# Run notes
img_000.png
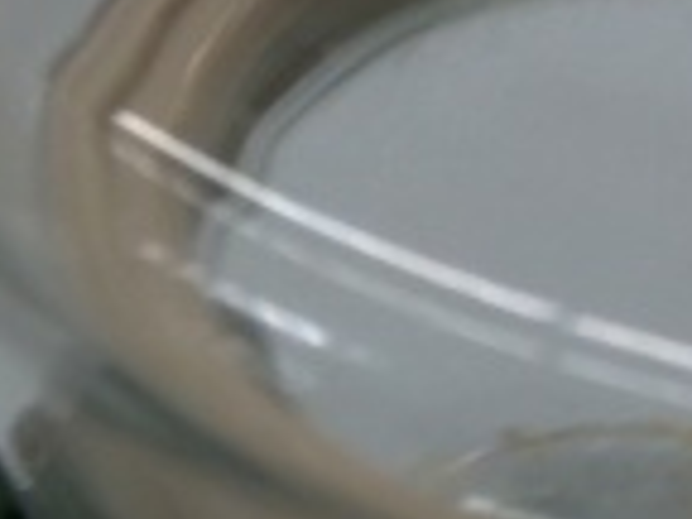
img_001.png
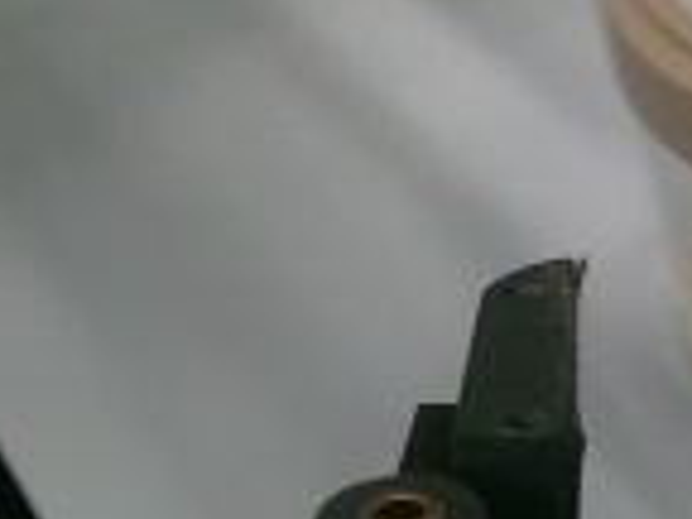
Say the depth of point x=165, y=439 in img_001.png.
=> 0.241 meters.
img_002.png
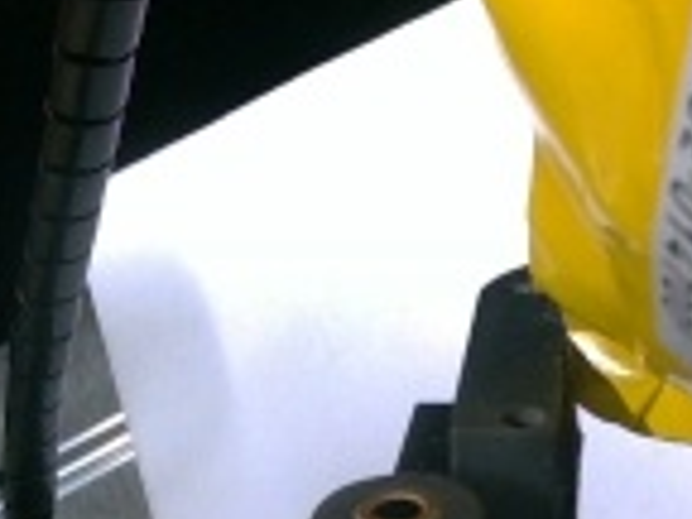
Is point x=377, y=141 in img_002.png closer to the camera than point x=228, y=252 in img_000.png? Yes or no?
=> No.
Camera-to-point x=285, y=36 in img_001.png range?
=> 0.304 meters.
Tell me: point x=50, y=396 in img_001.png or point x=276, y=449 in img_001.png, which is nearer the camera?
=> Point x=276, y=449 in img_001.png.
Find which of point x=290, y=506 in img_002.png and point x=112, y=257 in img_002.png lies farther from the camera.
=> Point x=112, y=257 in img_002.png.
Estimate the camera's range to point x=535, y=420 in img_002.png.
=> 0.086 meters.
